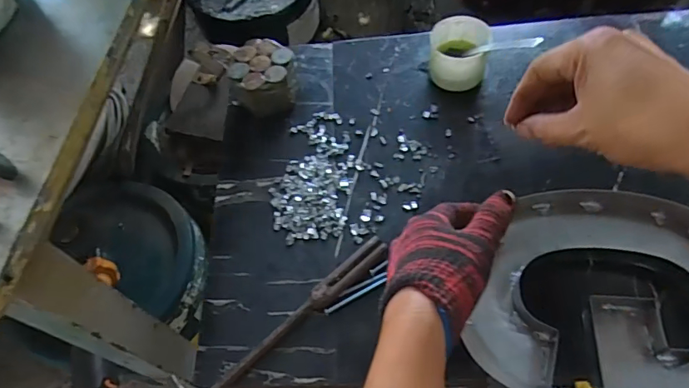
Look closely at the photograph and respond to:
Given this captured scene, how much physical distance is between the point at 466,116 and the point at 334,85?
0.159m

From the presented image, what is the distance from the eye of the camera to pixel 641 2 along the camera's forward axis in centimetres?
121.5

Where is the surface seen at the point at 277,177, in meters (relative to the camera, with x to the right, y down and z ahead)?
(-0.072, -0.017, 0.530)

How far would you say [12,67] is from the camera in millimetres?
408

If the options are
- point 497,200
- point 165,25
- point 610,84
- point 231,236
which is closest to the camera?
point 610,84

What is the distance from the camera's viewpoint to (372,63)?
1.974 feet

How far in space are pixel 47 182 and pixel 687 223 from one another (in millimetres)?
539

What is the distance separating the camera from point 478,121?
1.777ft

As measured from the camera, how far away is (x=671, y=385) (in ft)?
1.295

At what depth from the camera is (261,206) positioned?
1.684 ft

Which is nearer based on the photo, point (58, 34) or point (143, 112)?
point (58, 34)

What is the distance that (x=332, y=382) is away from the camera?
0.418 metres

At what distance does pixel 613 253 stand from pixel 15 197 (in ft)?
1.584

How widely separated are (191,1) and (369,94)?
0.762 meters

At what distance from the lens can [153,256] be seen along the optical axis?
0.784 metres

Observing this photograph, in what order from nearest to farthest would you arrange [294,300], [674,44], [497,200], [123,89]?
[497,200], [294,300], [674,44], [123,89]

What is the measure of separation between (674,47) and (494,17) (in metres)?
0.711

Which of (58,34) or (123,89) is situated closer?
(58,34)

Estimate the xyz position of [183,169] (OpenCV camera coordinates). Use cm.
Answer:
(-28.3, -4.3, 86.7)

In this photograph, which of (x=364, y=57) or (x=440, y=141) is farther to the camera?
(x=364, y=57)

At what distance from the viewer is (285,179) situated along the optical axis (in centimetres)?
52.6

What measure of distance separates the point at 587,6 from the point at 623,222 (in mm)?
899

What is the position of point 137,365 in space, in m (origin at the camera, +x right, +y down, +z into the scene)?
(-0.248, 0.205, 0.591)
